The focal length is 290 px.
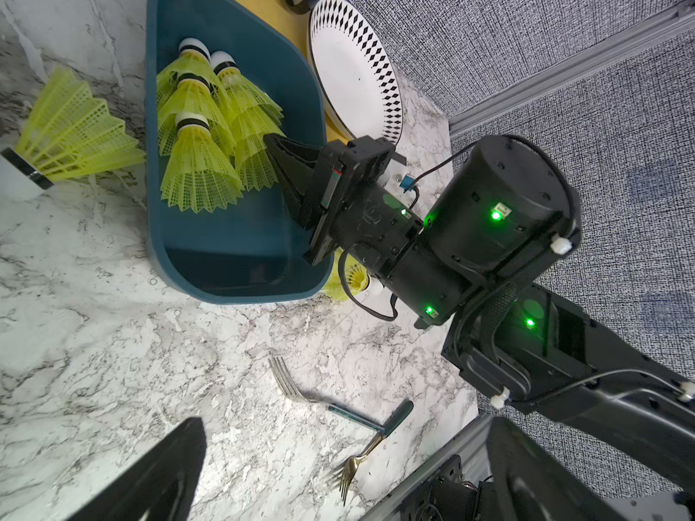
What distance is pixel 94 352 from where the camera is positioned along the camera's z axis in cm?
20.0

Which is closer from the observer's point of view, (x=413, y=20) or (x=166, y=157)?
(x=166, y=157)

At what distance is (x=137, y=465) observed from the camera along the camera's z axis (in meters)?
0.069

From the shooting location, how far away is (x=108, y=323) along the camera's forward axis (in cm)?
20.9

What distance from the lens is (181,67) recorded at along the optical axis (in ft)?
0.783

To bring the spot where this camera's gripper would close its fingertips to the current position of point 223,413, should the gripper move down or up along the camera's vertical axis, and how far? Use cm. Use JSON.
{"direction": "down", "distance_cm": 7.9}

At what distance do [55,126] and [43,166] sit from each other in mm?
24

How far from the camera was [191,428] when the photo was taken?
86 millimetres

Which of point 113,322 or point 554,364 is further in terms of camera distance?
point 113,322

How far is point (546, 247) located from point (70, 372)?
302mm

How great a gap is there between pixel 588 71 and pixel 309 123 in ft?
2.307

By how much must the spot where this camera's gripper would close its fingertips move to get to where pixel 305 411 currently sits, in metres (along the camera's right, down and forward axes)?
(-0.045, 0.109, 0.233)

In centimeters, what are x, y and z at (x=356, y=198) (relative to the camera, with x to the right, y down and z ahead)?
(0.7, -4.1, 20.8)

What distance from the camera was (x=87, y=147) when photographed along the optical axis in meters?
0.182

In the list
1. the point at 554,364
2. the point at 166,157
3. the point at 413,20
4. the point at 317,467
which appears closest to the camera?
the point at 554,364

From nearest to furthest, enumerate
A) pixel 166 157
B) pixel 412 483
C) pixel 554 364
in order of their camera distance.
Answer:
pixel 554 364 < pixel 166 157 < pixel 412 483

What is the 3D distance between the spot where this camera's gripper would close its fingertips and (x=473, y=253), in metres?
0.115

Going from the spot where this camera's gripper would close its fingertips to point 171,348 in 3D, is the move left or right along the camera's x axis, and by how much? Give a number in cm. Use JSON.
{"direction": "left", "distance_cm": 14.4}

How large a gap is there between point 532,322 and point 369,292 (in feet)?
0.887

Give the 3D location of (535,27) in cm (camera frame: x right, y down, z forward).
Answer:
(37.0, -43.1, 59.2)

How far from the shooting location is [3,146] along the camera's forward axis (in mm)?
183

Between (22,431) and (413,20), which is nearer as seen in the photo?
(22,431)

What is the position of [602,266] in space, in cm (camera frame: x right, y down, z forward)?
(53.2, 1.2, 62.2)

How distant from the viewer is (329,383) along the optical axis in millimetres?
358

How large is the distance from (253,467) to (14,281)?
232 mm

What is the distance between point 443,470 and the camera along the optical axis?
19.88 inches

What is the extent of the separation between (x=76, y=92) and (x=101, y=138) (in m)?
0.025
